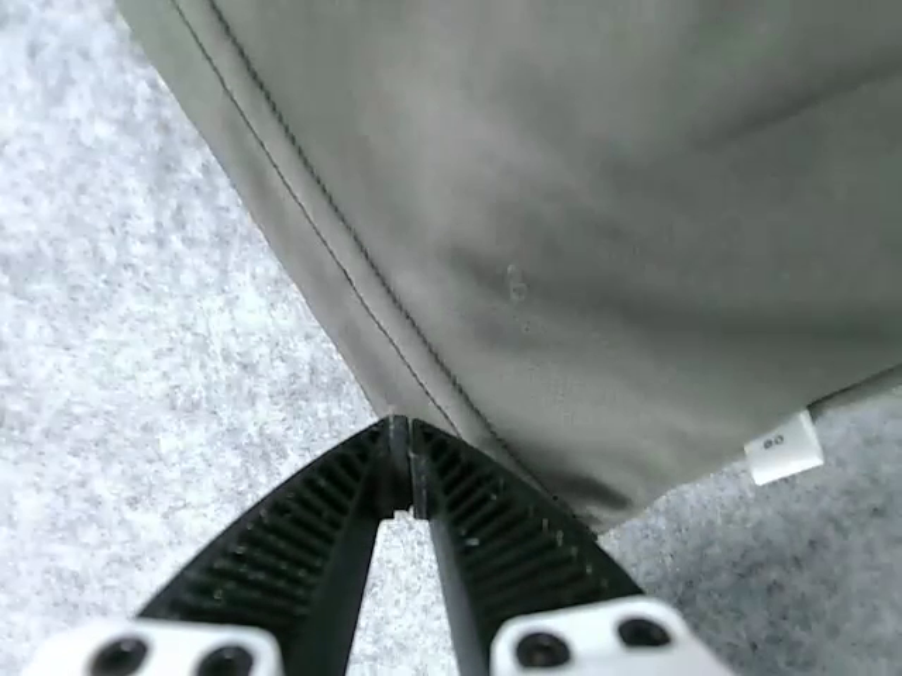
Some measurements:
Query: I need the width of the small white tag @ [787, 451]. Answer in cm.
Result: ~1.6cm
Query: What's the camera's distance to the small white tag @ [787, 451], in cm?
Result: ~15.1cm
